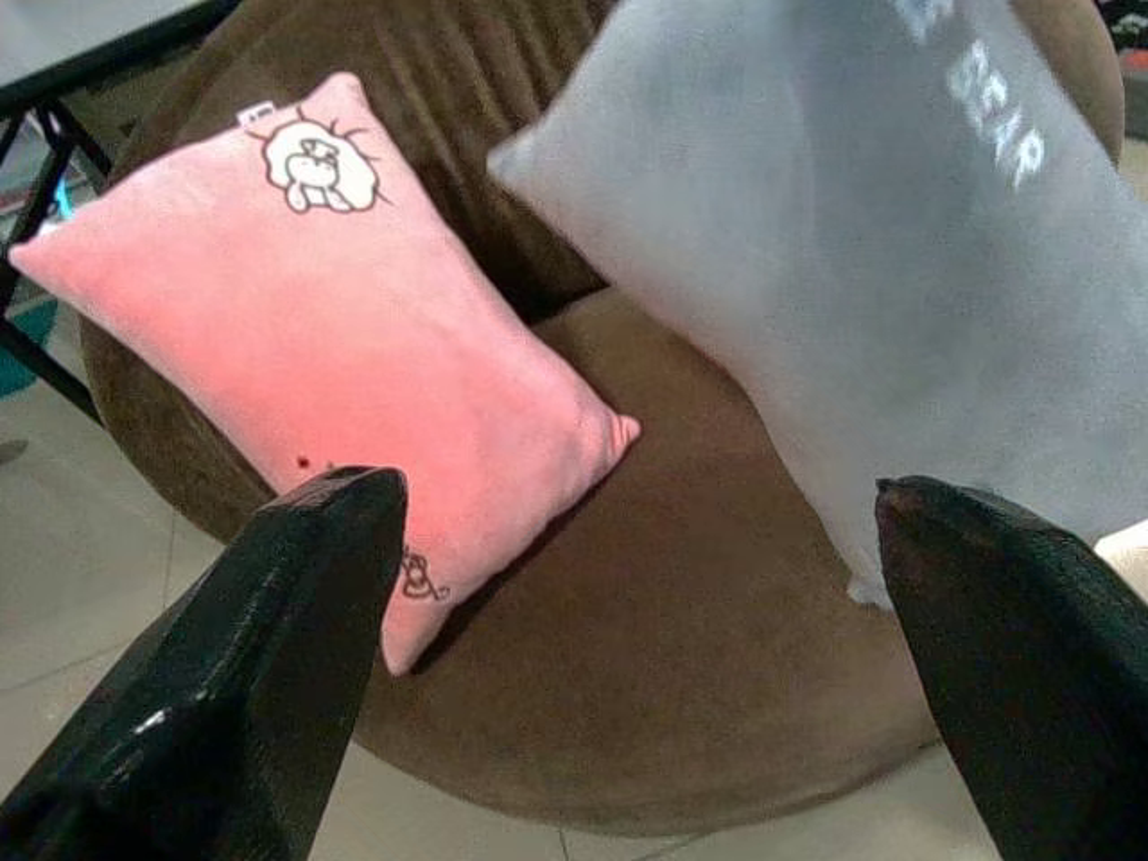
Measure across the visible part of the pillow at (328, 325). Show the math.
Physical span: about 36.8 cm
Endpoints: (170, 155), (528, 542)
Apparent span = sqrt((528 - 170)^2 + (542 - 155)^2) = 527 px
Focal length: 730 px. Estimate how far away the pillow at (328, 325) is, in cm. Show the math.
Depth = focal length * physical span / apparent span = 730 * 36.8 / 527 = 51.0 cm
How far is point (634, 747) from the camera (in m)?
0.499
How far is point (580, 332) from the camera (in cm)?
75.0
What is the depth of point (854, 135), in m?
0.325
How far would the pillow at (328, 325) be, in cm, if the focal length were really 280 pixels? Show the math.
Depth = focal length * physical span / apparent span = 280 * 36.8 / 527 = 19.6 cm
